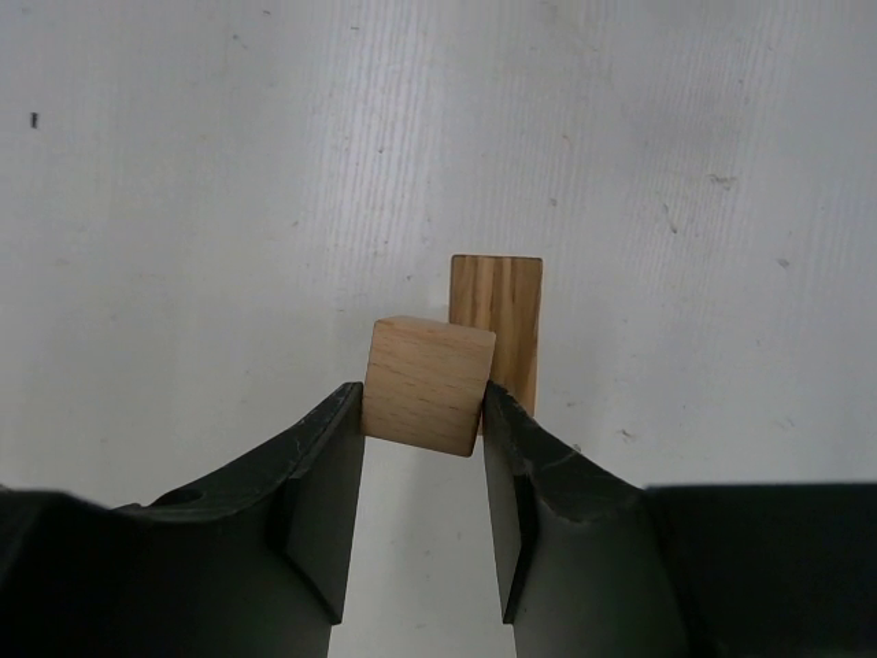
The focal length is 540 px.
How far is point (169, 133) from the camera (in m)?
0.267
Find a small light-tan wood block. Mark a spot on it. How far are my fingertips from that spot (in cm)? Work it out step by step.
Where the fingertips would meet: at (421, 395), depth ≈ 14.9 cm
Small light-tan wood block: at (428, 373), depth ≈ 13.2 cm
Forward = object depth - fingertip depth = 13.2 - 14.9 = -1.7 cm
Right of the fingertips ≈ 0.2 cm
Down from the fingertips ≈ -0.7 cm
Distance = √(forward² + right² + down²) = √((-1.7)² + 0.2² + (-0.7)²) = 1.8 cm
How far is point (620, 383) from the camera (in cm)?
28.3
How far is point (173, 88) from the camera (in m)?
0.265
